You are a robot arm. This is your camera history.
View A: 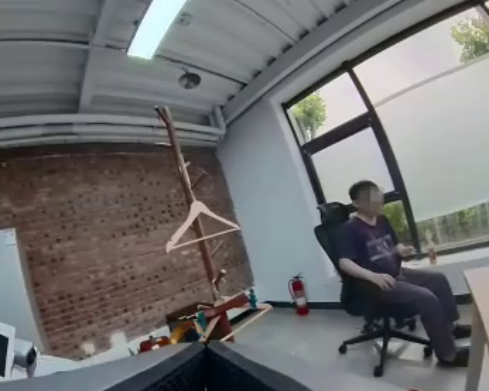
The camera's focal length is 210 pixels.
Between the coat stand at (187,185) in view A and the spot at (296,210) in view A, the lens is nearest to the coat stand at (187,185) in view A.
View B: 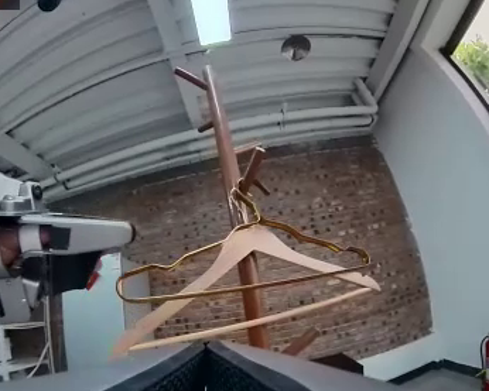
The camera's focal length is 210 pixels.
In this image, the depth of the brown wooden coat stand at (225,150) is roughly 1.4 ft.
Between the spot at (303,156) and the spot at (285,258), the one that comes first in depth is the spot at (285,258).
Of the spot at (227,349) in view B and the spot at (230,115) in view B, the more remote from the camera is the spot at (230,115) in view B.
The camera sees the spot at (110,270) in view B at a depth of 3.9 ft.
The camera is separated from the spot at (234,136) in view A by 10.2 ft.
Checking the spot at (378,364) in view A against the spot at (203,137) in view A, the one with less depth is the spot at (378,364) in view A.
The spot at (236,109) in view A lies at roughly 9.4 ft from the camera.
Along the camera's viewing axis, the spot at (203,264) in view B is 5.9 ft out.
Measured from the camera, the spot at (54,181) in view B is 5.7 ft away.
